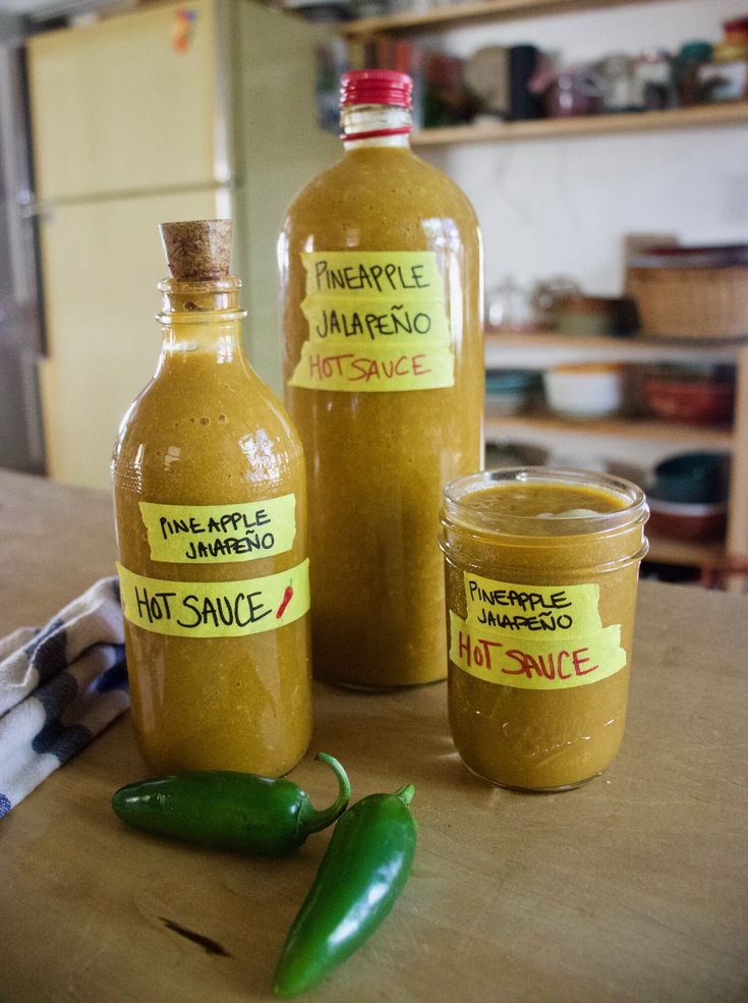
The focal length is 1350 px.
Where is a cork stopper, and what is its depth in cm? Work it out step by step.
Location: (197, 248)
Edges: (164, 246), (230, 251)
Span in pixels = sqrt((230 - 164)**2 + (251 - 246)**2) = 66 px
Physical span ~ 2.3 cm
Depth = focal length * physical span / span in pixels = 1350 * 2.3 / 66 = 47.0 cm
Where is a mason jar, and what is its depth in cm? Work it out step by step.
Location: (540, 620)
Edges: (534, 788), (547, 467)
Span in pixels = sqrt((547 - 534)**2 + (788 - 467)**2) = 321 px
Physical span ~ 11.8 cm
Depth = focal length * physical span / span in pixels = 1350 * 11.8 / 321 = 49.6 cm
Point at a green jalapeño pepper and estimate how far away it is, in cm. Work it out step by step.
Location: (230, 810)
Edges: (112, 805), (344, 810)
Span in pixels = sqrt((344 - 112)**2 + (810 - 805)**2) = 232 px
Physical span ~ 8.0 cm
Depth = focal length * physical span / span in pixels = 1350 * 8.0 / 232 = 46.6 cm
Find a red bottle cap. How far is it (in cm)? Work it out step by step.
Location: (376, 88)
Edges: (340, 87), (412, 90)
Span in pixels = sqrt((412 - 340)**2 + (90 - 87)**2) = 72 px
Physical span ~ 2.9 cm
Depth = focal length * physical span / span in pixels = 1350 * 2.9 / 72 = 54.4 cm
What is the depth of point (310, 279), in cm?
55.7
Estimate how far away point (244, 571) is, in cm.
49.0
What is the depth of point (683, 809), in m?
0.49
